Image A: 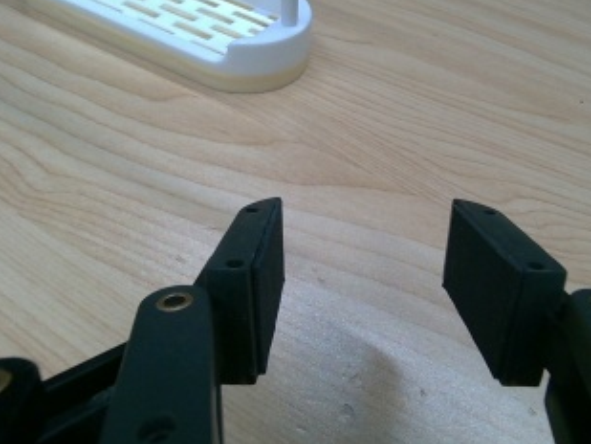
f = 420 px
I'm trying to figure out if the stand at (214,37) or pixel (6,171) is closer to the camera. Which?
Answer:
pixel (6,171)
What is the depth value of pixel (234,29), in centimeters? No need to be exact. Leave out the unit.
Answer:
21
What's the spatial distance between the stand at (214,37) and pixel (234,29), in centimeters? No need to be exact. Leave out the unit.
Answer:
1
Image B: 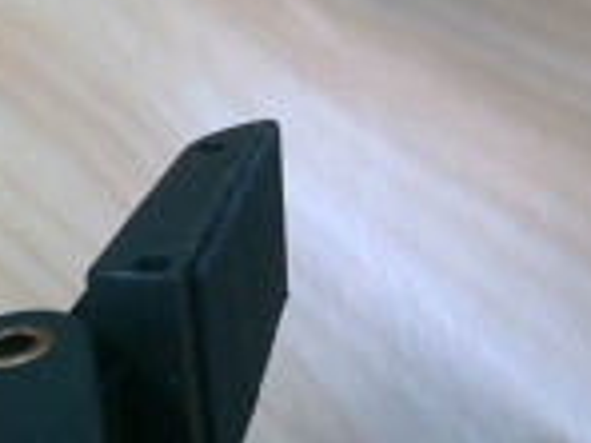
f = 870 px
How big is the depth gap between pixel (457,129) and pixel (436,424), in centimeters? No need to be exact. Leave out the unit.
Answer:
3
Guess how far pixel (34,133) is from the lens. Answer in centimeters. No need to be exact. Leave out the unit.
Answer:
16
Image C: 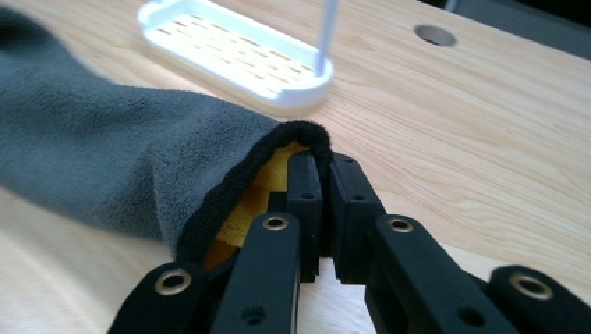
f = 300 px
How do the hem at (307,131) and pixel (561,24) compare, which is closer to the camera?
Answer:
hem at (307,131)
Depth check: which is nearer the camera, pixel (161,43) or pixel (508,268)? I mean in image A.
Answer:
pixel (508,268)
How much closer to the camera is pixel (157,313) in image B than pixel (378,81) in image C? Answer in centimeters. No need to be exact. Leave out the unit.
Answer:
19
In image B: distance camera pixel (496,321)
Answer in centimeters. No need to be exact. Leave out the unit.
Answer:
14
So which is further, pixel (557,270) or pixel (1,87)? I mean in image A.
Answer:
pixel (1,87)
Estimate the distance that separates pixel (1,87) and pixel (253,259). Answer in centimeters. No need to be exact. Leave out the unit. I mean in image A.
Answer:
18
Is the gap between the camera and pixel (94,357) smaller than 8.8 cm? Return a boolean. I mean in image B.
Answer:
true
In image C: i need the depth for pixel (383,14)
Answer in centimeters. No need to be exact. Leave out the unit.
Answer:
36
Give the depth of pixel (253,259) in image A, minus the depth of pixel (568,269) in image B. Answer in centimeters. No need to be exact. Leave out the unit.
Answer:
-6
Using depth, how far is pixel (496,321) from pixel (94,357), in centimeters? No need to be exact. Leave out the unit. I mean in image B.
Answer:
8
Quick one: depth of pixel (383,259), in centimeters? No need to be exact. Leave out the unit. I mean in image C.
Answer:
6
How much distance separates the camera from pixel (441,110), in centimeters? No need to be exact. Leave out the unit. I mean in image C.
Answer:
25
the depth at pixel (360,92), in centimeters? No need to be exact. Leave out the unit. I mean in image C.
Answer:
25
